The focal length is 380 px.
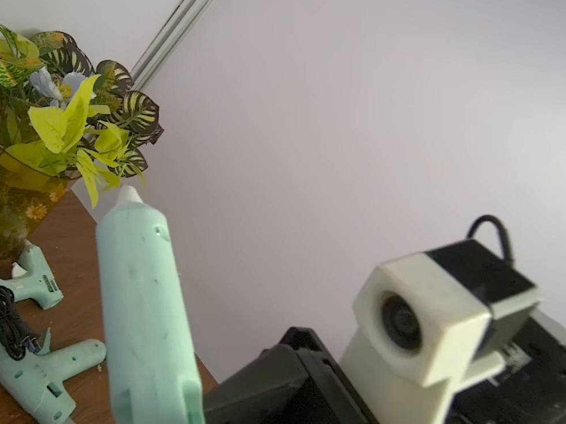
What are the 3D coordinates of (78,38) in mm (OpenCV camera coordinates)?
(-316, -251, 550)

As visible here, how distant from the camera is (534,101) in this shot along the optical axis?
24.93 inches

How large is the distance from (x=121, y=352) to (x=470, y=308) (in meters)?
0.10

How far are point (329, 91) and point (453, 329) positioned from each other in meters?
0.59

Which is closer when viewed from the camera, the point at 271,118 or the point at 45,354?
the point at 45,354

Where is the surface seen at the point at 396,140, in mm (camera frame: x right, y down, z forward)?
(169, -104, 665)

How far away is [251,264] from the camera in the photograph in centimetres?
72.1

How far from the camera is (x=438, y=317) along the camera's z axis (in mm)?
128

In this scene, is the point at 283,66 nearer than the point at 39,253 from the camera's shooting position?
No

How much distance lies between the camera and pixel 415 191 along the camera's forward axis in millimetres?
667

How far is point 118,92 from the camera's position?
1.695ft

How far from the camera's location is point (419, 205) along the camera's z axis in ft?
2.19

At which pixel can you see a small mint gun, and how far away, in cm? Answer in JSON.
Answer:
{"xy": [35, 278], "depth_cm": 46.4}

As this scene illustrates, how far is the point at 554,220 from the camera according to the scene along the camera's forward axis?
64.2cm

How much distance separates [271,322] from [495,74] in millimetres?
502

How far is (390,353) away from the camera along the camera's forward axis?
141 millimetres

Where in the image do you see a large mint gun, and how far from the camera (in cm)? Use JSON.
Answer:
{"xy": [35, 372], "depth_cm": 37.3}

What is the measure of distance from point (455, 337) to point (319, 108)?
0.58 m

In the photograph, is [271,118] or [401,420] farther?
[271,118]
